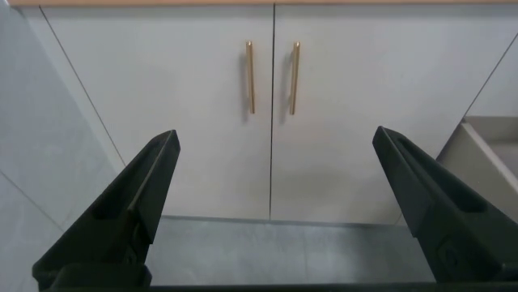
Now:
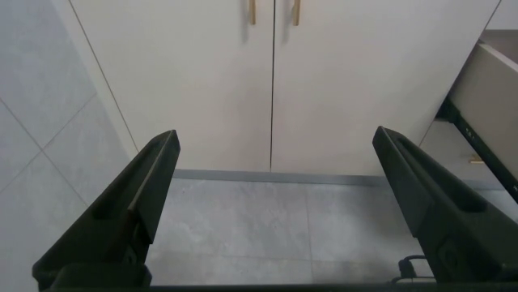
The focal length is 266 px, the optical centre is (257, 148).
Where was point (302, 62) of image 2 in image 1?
[298, 138]
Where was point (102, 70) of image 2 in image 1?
[110, 141]
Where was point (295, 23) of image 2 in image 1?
[292, 112]
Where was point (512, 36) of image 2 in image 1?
[490, 120]
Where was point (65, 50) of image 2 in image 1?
[77, 130]
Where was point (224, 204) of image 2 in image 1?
[226, 248]
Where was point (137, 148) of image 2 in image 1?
hidden
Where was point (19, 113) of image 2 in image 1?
[37, 200]
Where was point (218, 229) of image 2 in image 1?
[220, 275]
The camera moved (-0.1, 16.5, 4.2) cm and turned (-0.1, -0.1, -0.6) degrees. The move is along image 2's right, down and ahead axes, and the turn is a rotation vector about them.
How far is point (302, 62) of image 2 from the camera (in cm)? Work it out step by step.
In image 1: (298, 138)
Lens distortion: small
With the camera's turn undone = (298, 138) rotated by (0.1, 0.1, 0.6) degrees = (299, 138)
Parallax in y = 138 - 62 = 76 px
Pixels from centre = 138 - 148 = -10 px
Depth = (focal length · move down - pixels from centre · move ahead) / parallax = (266 · 16.5 - (-10) · 4.2) / 76 = (4389 - (-42)) / 76 = 4431 / 76 = 58.3 cm
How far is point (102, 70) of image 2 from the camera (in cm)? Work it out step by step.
In image 1: (110, 141)
Lens distortion: small
With the camera's turn undone = (110, 141) rotated by (0.1, 0.1, 0.6) degrees = (111, 139)
Parallax in y = 139 - 70 = 69 px
Pixels from centre = 139 - 148 = -9 px
Depth = (focal length · move down - pixels from centre · move ahead) / parallax = (266 · 16.5 - (-9) · 4.2) / 69 = (4389 - (-37.8)) / 69 = 4426.8 / 69 = 64.2 cm
